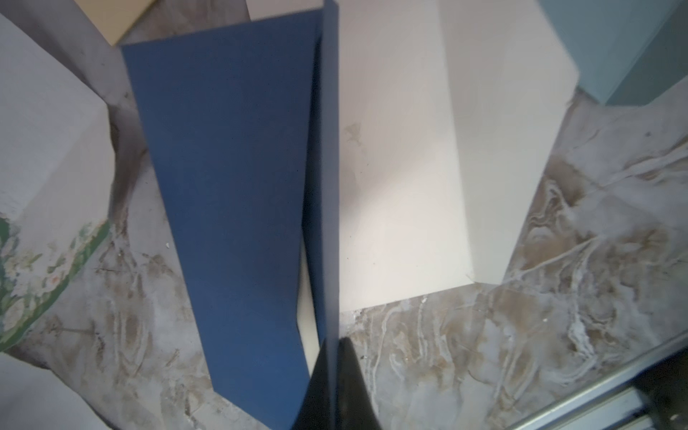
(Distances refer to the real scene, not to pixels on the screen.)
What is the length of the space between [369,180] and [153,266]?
165 mm

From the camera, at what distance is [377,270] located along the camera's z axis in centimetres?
17.1

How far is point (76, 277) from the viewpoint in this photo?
177 mm

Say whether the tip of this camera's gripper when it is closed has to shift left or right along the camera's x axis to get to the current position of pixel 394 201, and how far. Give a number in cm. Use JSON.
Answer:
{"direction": "right", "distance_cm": 3.6}

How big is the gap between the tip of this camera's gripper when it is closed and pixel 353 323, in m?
0.09

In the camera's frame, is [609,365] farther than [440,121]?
Yes

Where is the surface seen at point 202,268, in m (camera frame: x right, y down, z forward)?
(-0.082, 0.031, 0.145)

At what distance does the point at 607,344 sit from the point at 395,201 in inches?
7.53

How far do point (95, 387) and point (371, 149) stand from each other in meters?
0.28

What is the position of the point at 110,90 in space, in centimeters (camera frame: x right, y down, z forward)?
(-14.6, -7.3, 15.4)

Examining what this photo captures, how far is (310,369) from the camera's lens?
0.14 meters

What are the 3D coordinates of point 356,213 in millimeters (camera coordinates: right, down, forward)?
(11, 0, 163)

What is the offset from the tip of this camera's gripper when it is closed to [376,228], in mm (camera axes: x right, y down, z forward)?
(25, -41, 70)

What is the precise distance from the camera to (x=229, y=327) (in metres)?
0.15

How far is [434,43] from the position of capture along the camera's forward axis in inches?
5.66

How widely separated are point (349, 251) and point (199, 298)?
0.10 meters

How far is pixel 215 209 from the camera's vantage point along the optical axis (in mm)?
125

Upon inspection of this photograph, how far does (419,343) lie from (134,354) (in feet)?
0.72

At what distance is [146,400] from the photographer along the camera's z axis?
0.20 meters

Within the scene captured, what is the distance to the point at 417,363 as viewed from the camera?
186 millimetres

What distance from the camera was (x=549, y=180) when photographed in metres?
0.16

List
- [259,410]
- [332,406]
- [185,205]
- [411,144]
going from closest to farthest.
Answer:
1. [332,406]
2. [185,205]
3. [411,144]
4. [259,410]

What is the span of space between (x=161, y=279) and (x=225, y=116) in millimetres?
138

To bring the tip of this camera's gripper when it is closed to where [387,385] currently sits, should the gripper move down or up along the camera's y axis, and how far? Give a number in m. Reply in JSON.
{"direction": "down", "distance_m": 0.076}

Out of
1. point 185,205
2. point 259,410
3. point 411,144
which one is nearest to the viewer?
point 185,205

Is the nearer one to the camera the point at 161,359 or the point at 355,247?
the point at 355,247

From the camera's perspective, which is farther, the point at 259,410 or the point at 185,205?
the point at 259,410
